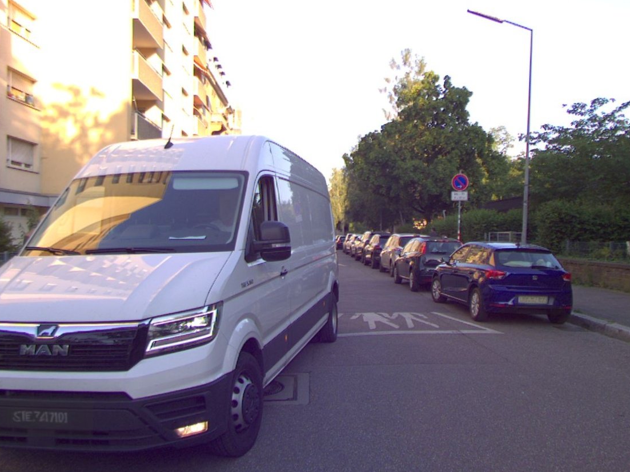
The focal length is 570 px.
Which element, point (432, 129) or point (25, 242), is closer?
point (25, 242)

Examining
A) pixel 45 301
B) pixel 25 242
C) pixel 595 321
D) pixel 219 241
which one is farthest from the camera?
pixel 595 321

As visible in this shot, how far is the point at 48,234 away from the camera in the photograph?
4.67 m

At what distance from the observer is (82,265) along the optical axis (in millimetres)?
3831

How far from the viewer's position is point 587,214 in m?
18.9

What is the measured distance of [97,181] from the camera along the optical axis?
5.03 meters

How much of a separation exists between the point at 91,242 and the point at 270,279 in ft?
4.79

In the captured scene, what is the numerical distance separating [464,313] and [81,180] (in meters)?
8.05

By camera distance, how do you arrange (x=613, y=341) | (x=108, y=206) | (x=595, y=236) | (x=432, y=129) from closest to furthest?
(x=108, y=206) < (x=613, y=341) < (x=595, y=236) < (x=432, y=129)

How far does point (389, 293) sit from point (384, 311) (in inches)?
131

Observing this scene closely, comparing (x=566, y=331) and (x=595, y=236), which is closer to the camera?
(x=566, y=331)

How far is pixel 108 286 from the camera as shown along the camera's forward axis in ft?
11.6

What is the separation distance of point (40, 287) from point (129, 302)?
0.68 m

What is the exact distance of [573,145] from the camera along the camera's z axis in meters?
21.6

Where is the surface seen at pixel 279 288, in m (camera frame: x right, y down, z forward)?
(-0.33, 0.45, 5.04)

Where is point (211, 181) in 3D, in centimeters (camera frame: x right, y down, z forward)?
(-86, -43, 467)

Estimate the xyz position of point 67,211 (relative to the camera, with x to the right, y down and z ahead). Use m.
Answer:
(-2.19, -0.21, 4.98)

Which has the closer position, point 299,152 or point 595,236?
point 299,152

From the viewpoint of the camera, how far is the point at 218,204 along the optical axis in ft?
14.5

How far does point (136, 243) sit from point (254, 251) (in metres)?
0.88

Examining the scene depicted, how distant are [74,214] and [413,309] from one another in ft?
25.5

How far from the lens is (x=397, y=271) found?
18246 mm

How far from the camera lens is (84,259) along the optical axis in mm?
3896
